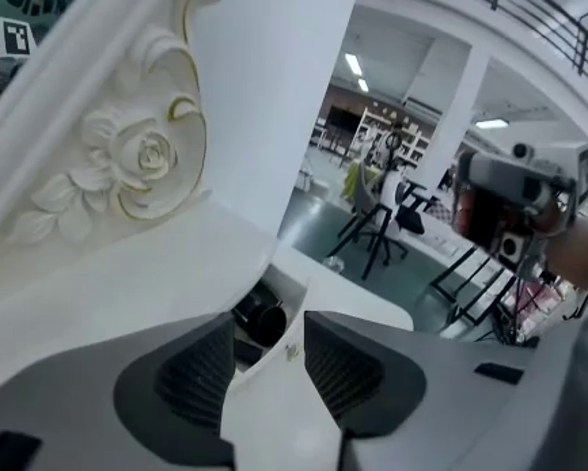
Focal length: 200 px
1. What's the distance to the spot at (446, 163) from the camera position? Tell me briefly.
Looks like 1.939 m.
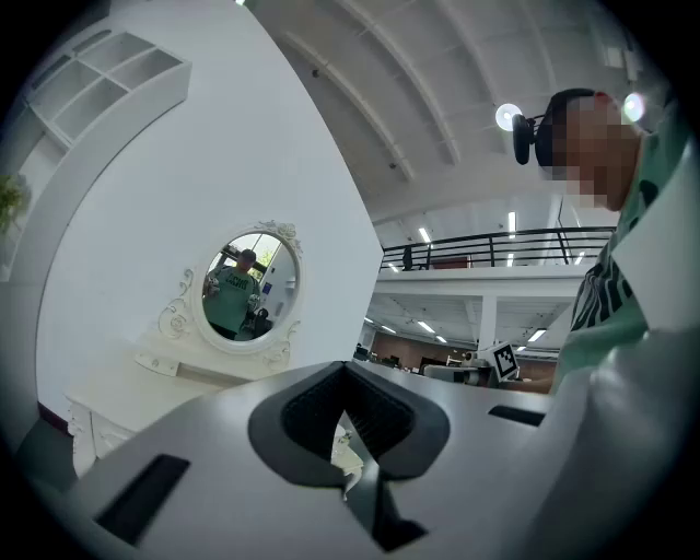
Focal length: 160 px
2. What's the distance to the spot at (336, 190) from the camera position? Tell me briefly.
Looks like 1.144 m.
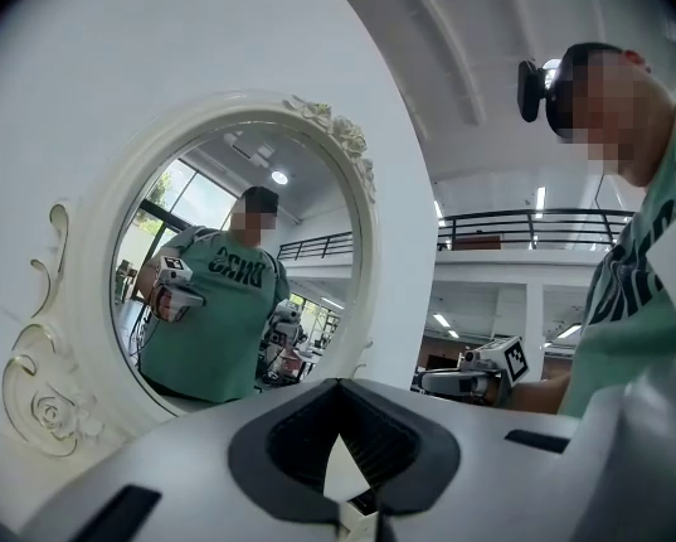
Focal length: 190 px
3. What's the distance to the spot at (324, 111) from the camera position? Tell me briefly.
Looks like 0.328 m.
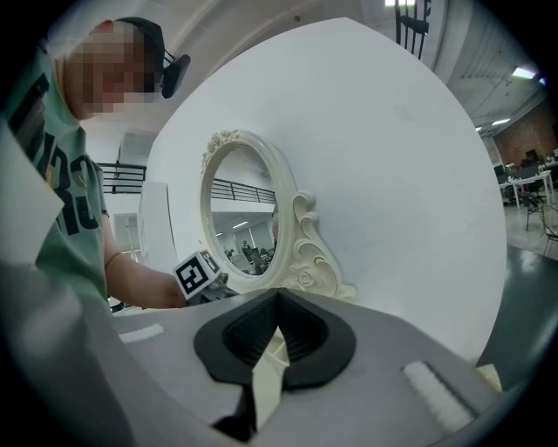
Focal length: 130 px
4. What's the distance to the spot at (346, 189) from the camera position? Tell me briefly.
Looks like 0.319 m.
